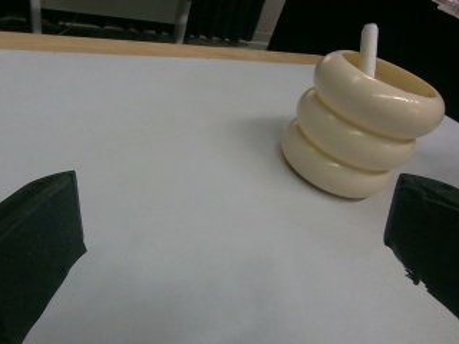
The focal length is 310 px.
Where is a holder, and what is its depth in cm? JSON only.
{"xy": [359, 129], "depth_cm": 23.4}
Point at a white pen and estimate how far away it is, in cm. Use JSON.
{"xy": [369, 48], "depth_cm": 26.1}
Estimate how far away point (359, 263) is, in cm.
22.0
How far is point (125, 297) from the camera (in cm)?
15.8
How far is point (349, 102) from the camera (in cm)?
22.7
